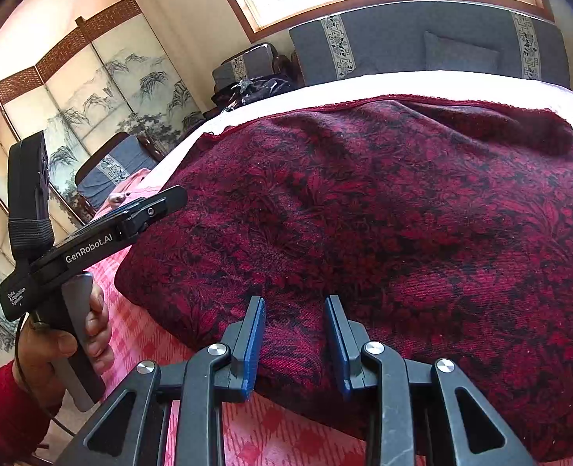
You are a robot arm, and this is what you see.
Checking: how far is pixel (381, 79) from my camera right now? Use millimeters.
about 402 millimeters

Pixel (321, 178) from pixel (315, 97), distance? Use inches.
about 15.0 inches

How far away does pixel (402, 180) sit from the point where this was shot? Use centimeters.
about 12.2 centimeters

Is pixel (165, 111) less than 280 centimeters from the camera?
yes

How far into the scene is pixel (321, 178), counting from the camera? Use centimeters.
about 15.0 centimeters

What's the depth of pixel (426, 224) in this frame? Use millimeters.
about 104 millimeters

